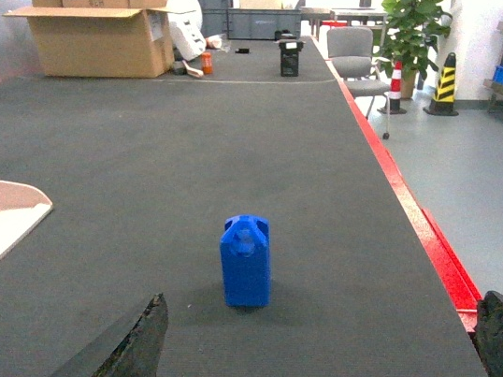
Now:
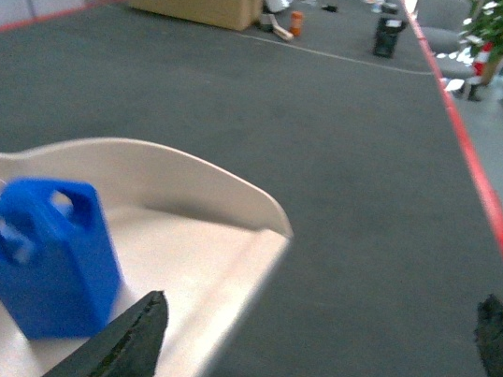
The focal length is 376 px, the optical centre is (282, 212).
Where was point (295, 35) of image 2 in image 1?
[208, 72]
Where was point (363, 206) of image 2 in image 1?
[264, 177]
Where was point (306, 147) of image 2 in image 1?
[212, 146]
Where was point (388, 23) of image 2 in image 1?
[287, 46]
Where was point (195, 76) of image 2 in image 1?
[108, 114]
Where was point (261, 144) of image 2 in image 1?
[169, 151]
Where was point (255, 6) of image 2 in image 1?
[166, 54]
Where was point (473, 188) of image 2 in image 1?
[368, 150]
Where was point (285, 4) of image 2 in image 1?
[197, 52]
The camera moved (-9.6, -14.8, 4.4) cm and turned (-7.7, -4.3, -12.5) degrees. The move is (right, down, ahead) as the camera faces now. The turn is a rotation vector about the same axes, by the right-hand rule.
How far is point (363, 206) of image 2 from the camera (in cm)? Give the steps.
Match in image 1: (264, 177)
Lens distortion: small
Corrected for the turn = (264, 177) rotated by (7.7, 4.3, 12.5) degrees = (306, 125)
Parallax in y = 125 - 206 = -81 px
Pixels from centre = 125 - 212 = -87 px
Depth = (focal length * move down - pixels from centre * move ahead) / parallax = (376 * (-14.8) - (-87) * 4.4) / (-81) = (-5564.8 - (-382.8)) / (-81) = -5182 / (-81) = 64.0 cm
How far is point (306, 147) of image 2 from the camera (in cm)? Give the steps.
Match in image 1: (212, 146)
Lens distortion: small
Corrected for the turn = (212, 146) rotated by (7.7, 4.3, 12.5) degrees = (261, 83)
Parallax in y = 83 - 147 = -64 px
Pixels from centre = 83 - 212 = -129 px
Depth = (focal length * move down - pixels from centre * move ahead) / parallax = (376 * (-14.8) - (-129) * 4.4) / (-64) = (-5564.8 - (-567.6)) / (-64) = -4997.2 / (-64) = 78.1 cm
